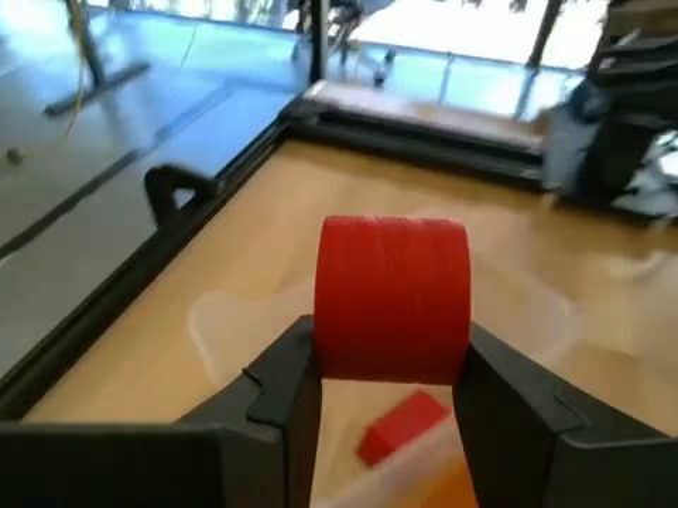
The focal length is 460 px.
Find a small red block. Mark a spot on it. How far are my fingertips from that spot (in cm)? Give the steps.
Where the fingertips would meet: pixel (385, 337), depth ≈ 11.0 cm
Small red block: pixel (418, 411), depth ≈ 27.8 cm
Forward = object depth - fingertip depth = 27.8 - 11.0 = 16.8 cm
Right of the fingertips ≈ 3.6 cm
Down from the fingertips ≈ 7.5 cm
Total distance = √(forward² + right² + down²) = √(16.8² + 3.6² + 7.5²) = 18.7 cm
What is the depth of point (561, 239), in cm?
42.5
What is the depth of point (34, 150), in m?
2.148
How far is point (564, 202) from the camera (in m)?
0.461
